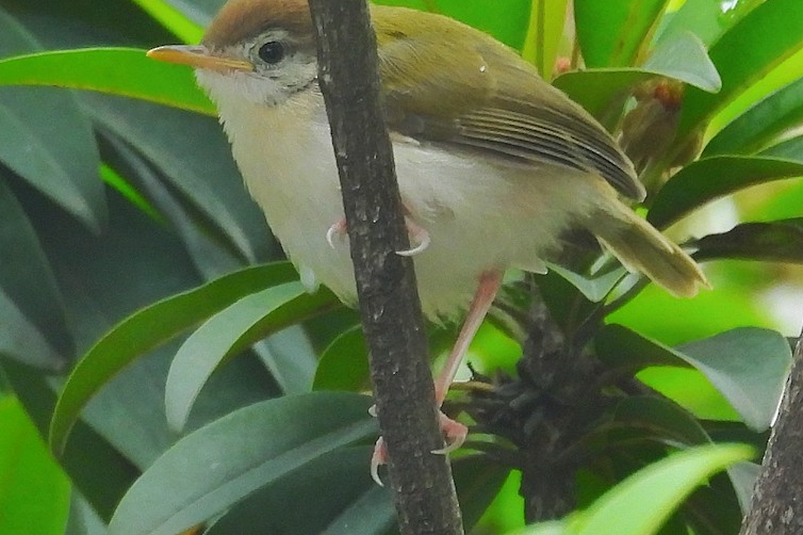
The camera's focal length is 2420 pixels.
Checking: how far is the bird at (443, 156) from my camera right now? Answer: 38.6 cm, roughly.
